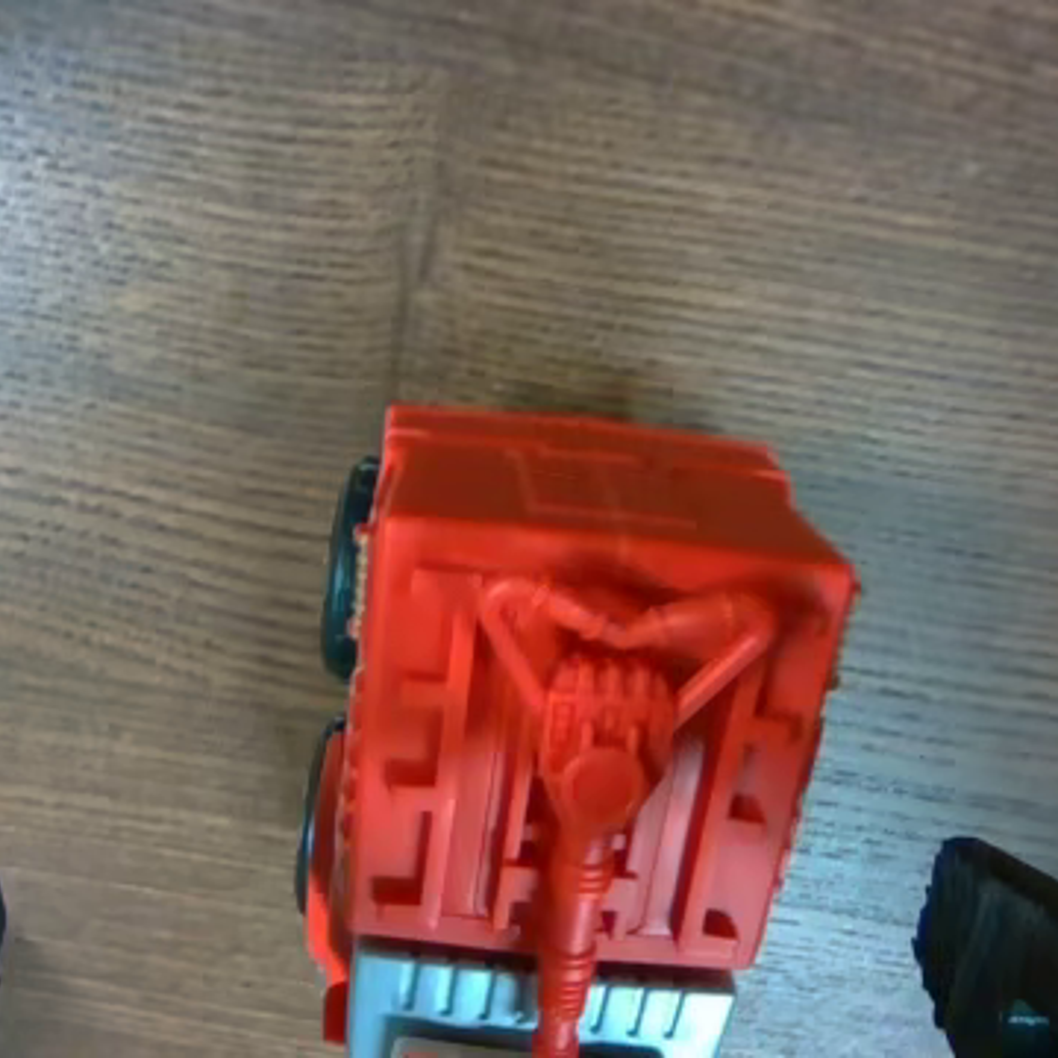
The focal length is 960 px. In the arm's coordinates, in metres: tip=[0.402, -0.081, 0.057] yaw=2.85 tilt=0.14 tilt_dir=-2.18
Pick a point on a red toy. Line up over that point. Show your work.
Red toy: pixel (592, 615)
Spot straight below the gripper: (474, 875)
Offset right in the image ≈ 0.010 m
Offset up in the image ≈ 0.029 m
Image right, in the arm's axes = (cos(yaw), sin(yaw)) = (cos(2.85), sin(2.85)) = (-0.958, 0.287)
Image up, in the arm's axes = (-sin(yaw), cos(yaw)) = (-0.287, -0.958)
Move = offset right × image right + offset up × image up = 0.010 × (-0.958, 0.287) + 0.029 × (-0.287, -0.958) = (-0.018, -0.025) m
New position = tip + move = (0.402, -0.081) + (-0.018, -0.025) = (0.384, -0.106) m
Distance to move = √((-0.018)² + (-0.025)²) = 0.031 m
Lined up already (within 0.02 m)? 0.031 ≥ 0.02, so no
